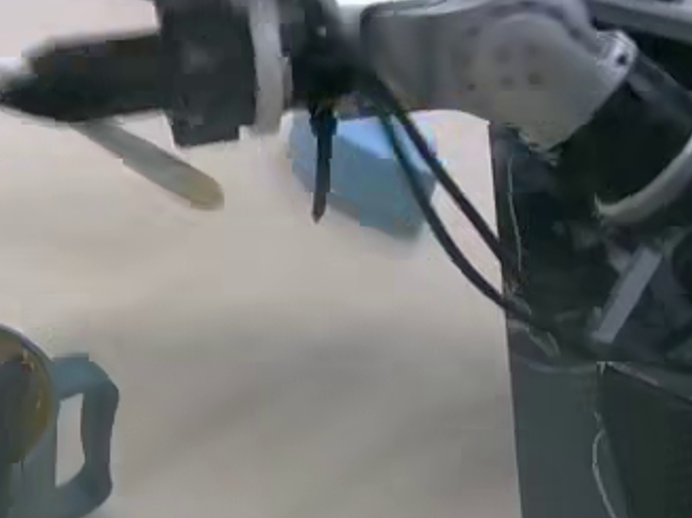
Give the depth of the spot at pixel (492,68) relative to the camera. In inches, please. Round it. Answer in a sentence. The camera sees the spot at pixel (492,68) at a depth of 14in.
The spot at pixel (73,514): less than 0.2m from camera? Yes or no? no
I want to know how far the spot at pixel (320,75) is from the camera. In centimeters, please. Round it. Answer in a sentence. The distance between the lens and the spot at pixel (320,75) is 37cm.
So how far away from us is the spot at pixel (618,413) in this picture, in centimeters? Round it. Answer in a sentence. The spot at pixel (618,413) has a depth from the camera of 10cm.
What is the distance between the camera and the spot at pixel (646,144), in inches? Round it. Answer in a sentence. In this image, the depth of the spot at pixel (646,144) is roughly 15in.
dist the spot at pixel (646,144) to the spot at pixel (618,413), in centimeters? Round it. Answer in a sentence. The vector from the spot at pixel (646,144) to the spot at pixel (618,413) has a length of 29cm.
